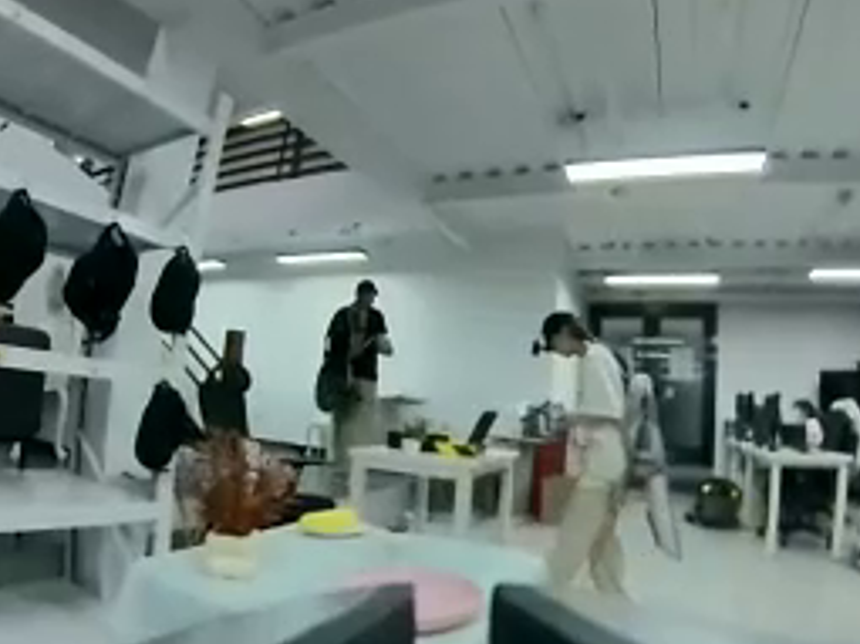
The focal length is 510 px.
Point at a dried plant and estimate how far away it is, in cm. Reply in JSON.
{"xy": [241, 490], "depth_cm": 84.9}
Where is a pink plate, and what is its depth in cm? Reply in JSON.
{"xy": [450, 605], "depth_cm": 76.0}
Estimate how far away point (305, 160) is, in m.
4.956
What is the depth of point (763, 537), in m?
3.897
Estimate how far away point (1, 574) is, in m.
1.493
